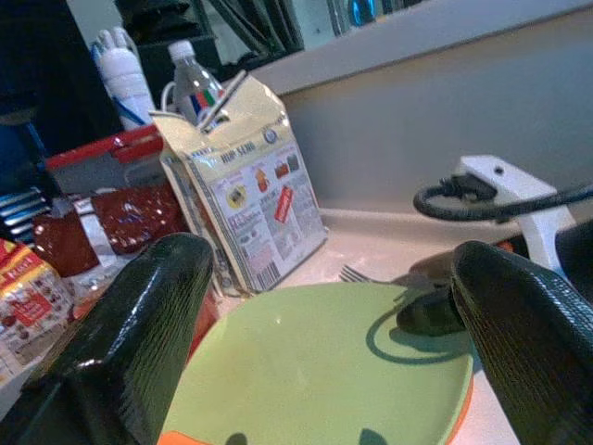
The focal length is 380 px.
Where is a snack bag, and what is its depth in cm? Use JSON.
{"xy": [242, 158], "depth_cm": 40.2}
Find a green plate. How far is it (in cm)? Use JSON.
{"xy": [311, 365], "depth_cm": 29.8}
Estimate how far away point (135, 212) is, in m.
0.42
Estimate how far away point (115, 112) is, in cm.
53.3
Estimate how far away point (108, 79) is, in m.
0.54
